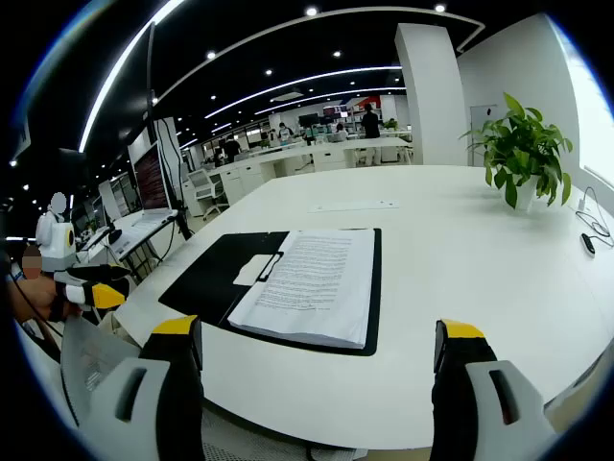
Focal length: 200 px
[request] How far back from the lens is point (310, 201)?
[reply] ~73.8cm
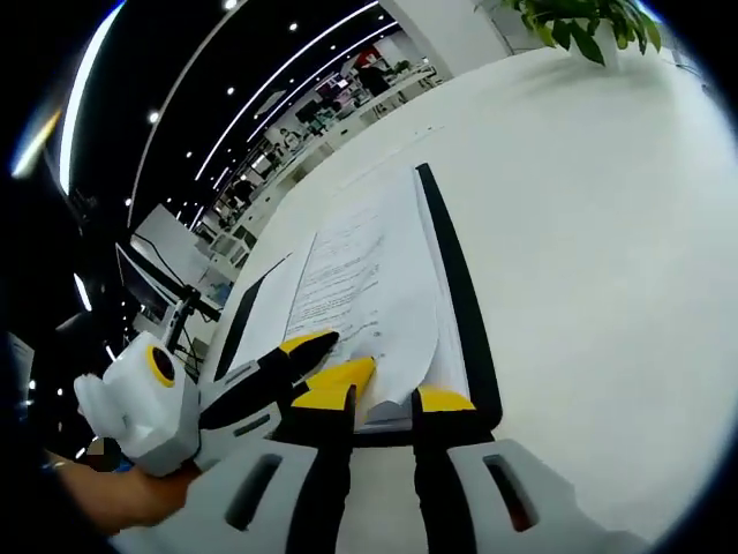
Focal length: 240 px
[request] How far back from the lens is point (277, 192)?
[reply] ~237.8cm
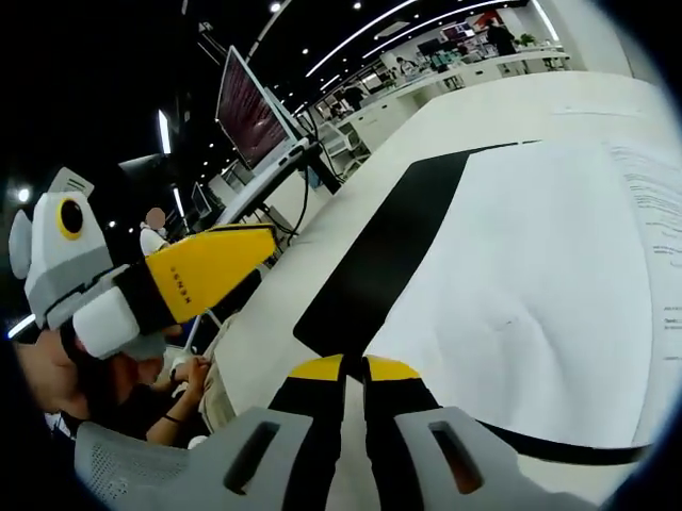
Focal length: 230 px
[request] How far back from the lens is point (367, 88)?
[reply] ~446.9cm
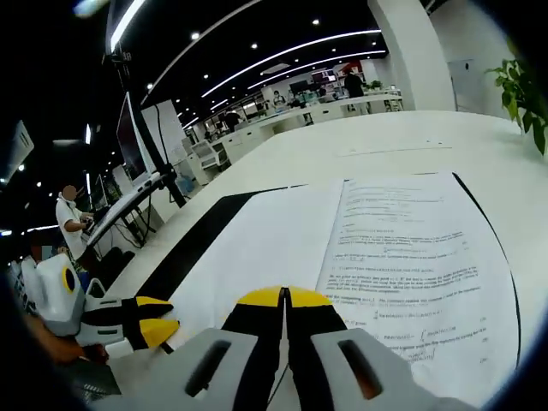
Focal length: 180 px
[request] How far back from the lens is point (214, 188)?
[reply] ~52.4cm
